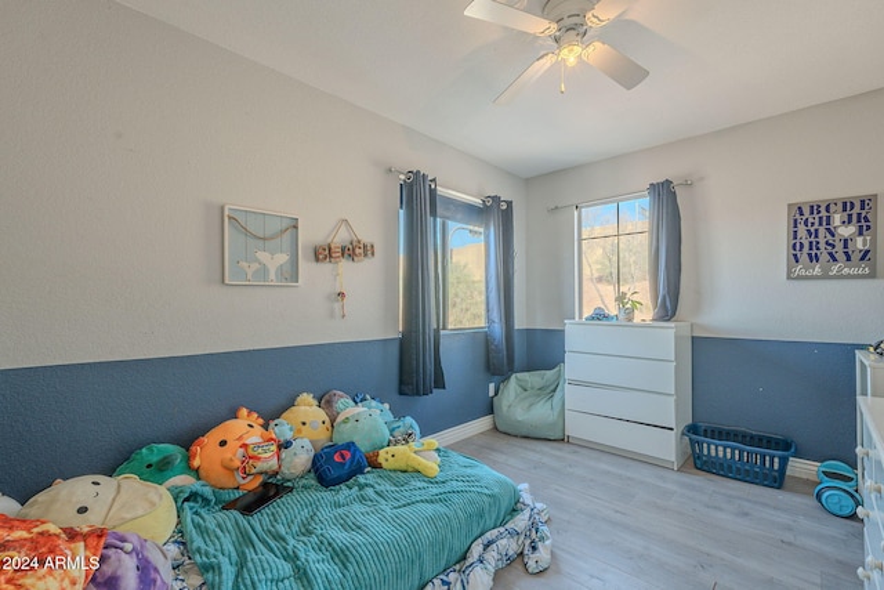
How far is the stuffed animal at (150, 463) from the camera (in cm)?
156.1
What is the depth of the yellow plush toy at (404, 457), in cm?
187.6
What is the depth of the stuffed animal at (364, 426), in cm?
201.6
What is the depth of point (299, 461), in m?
1.79
